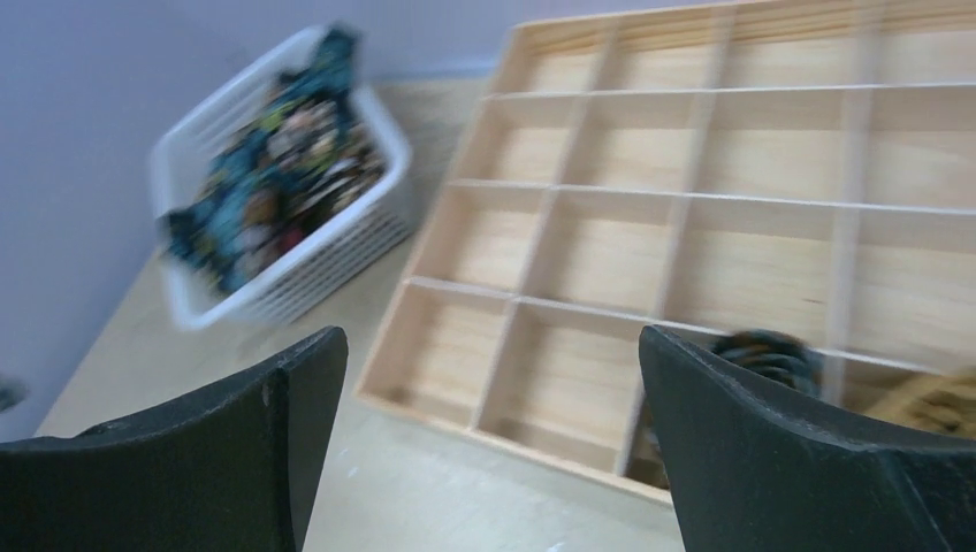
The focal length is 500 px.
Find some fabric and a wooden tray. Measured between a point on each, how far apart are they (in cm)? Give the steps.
Fabric: pixel (299, 163), depth ≈ 53.0 cm
Wooden tray: pixel (733, 221), depth ≈ 39.2 cm
Offset in the image plane ≈ 40.4 cm
Depth offset = 53.0 − 39.2 = 13.8 cm
Distance = √(offset in the image plane² + depth offset²) = √(40.4² + 13.8²) = 42.7 cm
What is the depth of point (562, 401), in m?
0.40
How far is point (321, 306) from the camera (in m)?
0.54
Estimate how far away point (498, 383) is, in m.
0.39
